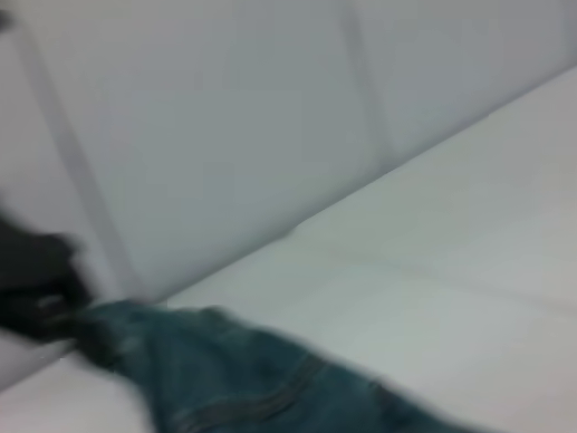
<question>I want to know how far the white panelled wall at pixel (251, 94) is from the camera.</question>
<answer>80.4 cm</answer>
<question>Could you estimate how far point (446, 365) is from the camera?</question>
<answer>49.0 cm</answer>
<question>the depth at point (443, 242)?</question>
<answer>68.8 cm</answer>
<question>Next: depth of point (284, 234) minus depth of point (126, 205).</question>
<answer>11.3 cm</answer>
